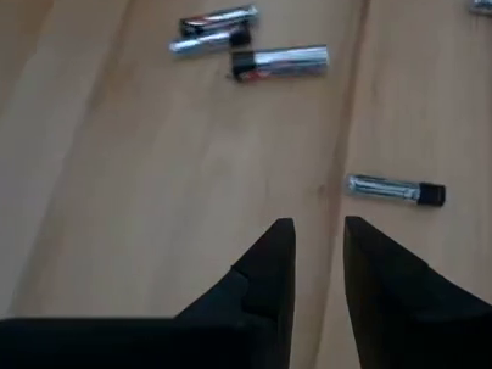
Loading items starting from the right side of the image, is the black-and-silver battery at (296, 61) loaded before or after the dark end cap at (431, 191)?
after
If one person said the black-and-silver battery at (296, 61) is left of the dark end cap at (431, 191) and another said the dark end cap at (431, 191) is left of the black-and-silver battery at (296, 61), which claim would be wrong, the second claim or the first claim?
the second claim
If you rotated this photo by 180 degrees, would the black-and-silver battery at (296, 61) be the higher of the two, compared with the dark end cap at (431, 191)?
no
